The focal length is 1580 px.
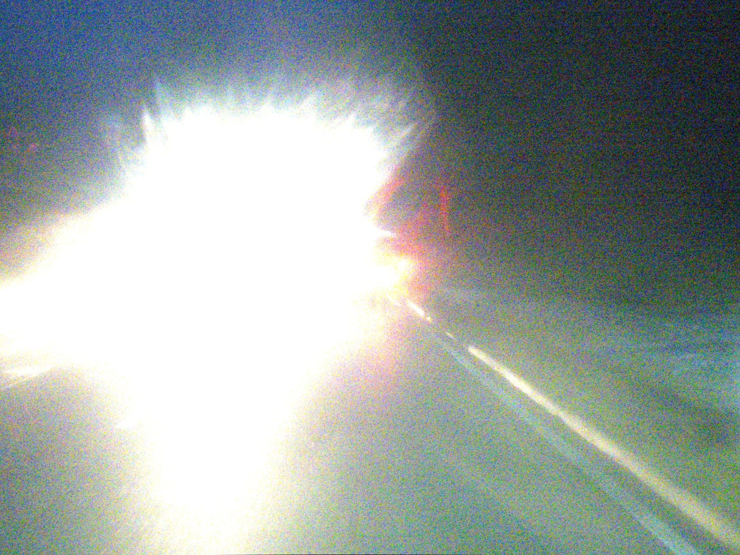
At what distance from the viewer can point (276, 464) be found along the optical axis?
10076 millimetres

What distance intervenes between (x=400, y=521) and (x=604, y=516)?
3.55ft

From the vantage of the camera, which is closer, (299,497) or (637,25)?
(299,497)

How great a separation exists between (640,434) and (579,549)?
3759 millimetres

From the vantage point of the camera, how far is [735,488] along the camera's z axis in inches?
340

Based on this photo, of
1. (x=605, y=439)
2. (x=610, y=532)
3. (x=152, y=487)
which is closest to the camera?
(x=610, y=532)

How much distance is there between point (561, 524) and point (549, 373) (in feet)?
25.3

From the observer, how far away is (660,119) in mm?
35366

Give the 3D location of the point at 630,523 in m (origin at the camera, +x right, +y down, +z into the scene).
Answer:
(1.35, 1.27, 8.23)

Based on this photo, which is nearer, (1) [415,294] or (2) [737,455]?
(2) [737,455]

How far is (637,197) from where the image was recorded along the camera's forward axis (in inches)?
1383

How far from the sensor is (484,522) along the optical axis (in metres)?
7.93

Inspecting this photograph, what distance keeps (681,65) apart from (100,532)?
29127 mm

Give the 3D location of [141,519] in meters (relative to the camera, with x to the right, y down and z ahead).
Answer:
(-1.15, 1.21, 7.96)

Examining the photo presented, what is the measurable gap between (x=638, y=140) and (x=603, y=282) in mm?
6583

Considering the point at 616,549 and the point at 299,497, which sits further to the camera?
the point at 299,497

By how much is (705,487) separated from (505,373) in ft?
26.2

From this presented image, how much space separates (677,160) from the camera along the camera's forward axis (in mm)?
34252

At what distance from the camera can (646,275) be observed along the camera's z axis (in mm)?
34585

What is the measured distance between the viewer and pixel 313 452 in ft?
34.7

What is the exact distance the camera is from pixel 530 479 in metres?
9.50

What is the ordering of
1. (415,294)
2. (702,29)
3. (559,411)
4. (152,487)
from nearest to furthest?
(152,487)
(559,411)
(415,294)
(702,29)

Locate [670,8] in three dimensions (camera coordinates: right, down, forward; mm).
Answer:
(6643, -5910, 35159)
